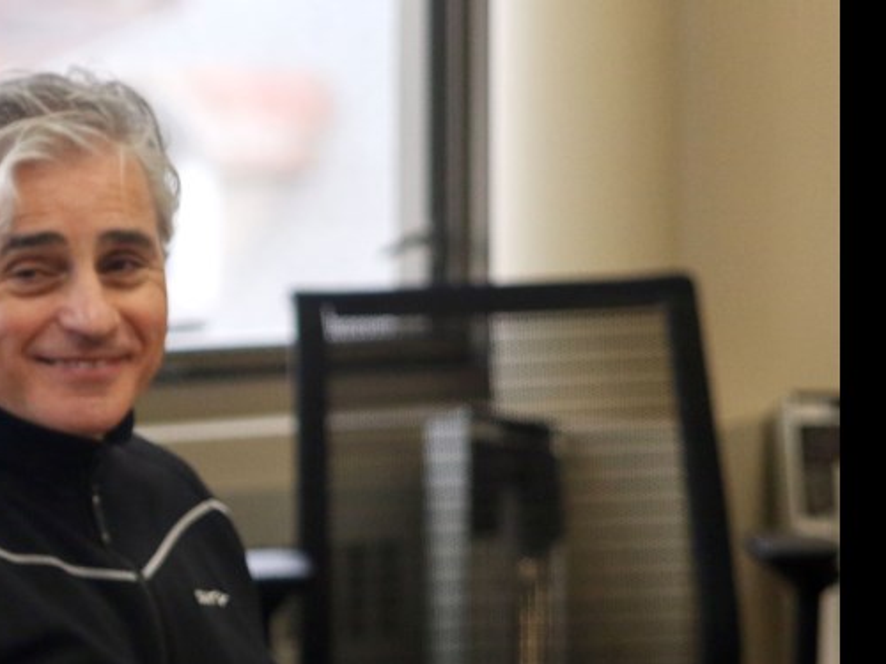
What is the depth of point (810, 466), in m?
5.284
